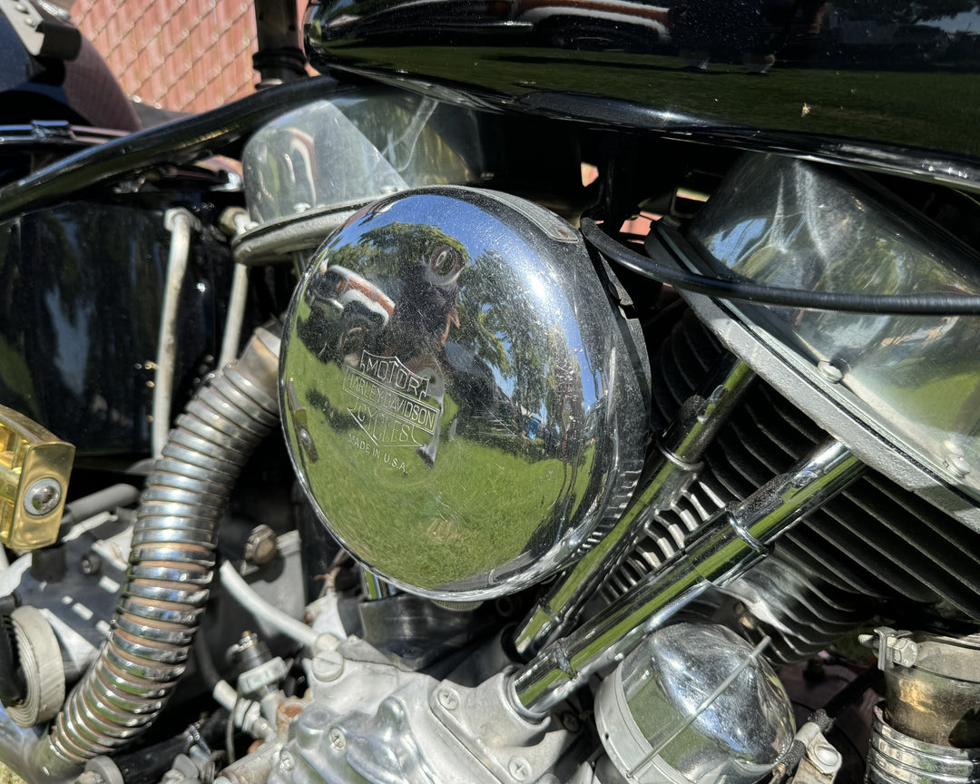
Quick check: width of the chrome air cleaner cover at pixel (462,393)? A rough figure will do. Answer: 180 mm.
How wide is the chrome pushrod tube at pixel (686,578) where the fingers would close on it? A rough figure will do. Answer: 18 mm.
